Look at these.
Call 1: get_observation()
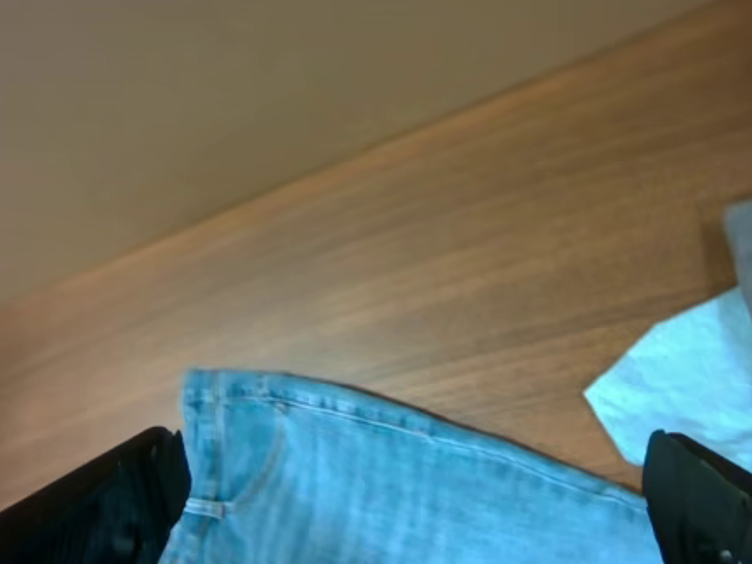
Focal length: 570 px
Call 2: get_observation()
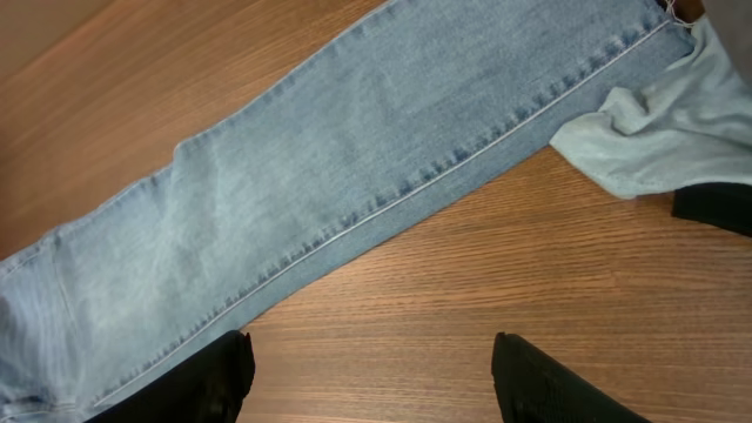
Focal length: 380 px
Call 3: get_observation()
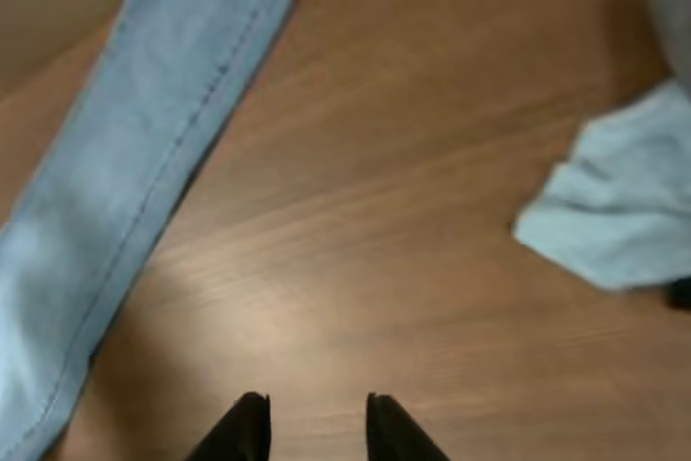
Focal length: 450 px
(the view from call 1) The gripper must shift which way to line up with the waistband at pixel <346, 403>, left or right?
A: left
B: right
A
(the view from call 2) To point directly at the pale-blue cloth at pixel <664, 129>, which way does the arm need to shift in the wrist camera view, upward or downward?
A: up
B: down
A
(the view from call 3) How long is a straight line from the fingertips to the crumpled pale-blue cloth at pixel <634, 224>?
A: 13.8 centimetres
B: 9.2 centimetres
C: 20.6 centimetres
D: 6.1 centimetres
C
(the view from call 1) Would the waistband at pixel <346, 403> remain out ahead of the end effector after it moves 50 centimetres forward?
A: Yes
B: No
B
